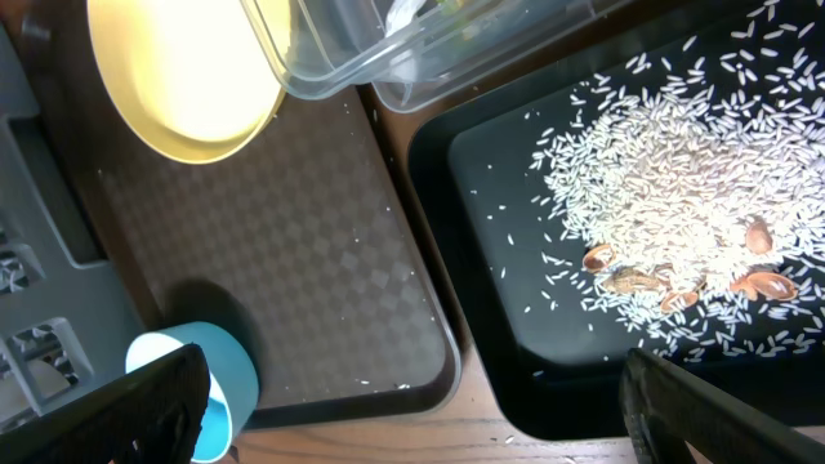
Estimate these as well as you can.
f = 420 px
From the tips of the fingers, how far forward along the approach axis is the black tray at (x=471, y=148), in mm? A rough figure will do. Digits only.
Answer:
167
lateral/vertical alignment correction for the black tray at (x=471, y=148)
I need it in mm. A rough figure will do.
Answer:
right: 35, up: 14
